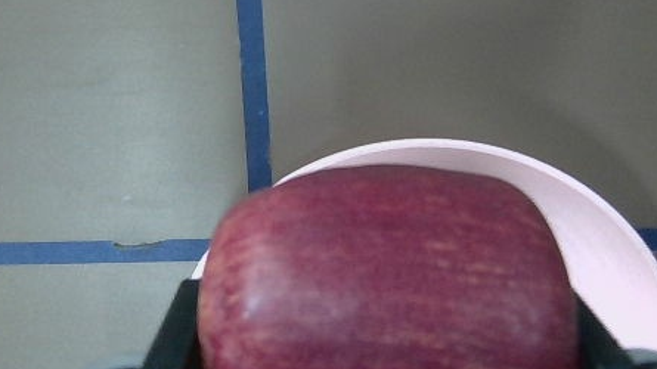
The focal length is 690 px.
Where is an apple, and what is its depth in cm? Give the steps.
Location: (387, 307)
Edge pixels: (200, 332), (576, 332)
Span in the image = 576 - 200 = 376 px
Real span ~ 6.6 cm
Depth = focal length * real span / span in the image = 690 * 6.6 / 376 = 12.1 cm
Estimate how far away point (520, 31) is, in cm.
26.6
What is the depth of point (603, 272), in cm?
27.4
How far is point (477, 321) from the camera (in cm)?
11.4
